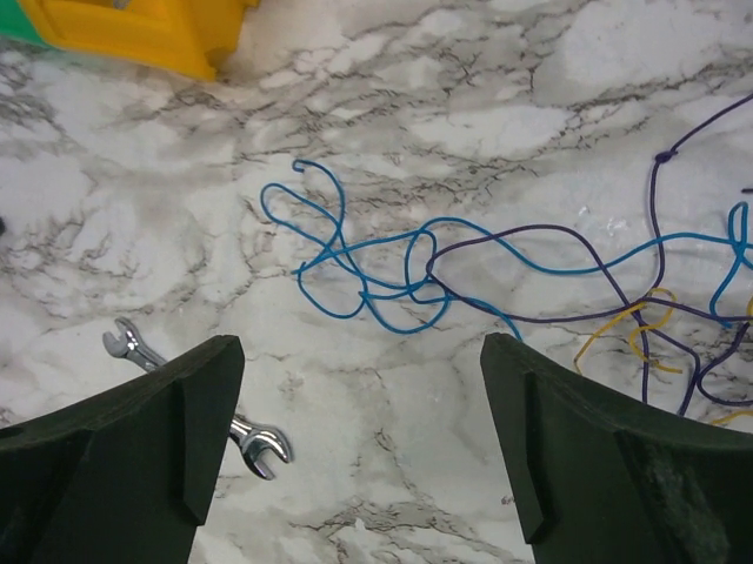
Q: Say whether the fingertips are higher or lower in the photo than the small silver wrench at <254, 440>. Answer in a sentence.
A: In the photo, the fingertips appear higher than the small silver wrench at <254, 440>.
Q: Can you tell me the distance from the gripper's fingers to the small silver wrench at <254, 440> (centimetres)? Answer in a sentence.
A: I'd put it at 15.5 cm.
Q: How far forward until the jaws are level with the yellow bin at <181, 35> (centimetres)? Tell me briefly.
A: About 16.5 cm, forward only.
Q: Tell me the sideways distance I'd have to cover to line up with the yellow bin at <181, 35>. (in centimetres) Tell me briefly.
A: About 9.3 cm to the left.
